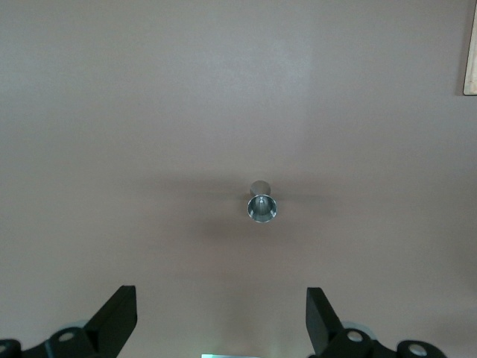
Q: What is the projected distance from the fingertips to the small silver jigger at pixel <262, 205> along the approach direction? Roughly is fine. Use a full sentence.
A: Looking down the gripper's axis, the fingertips are behind the small silver jigger at pixel <262, 205> by 35 centimetres.
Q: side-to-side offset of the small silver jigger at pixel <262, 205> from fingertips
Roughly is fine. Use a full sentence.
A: In the left-right direction, the small silver jigger at pixel <262, 205> is displaced from the claw by 5 centimetres to the right.
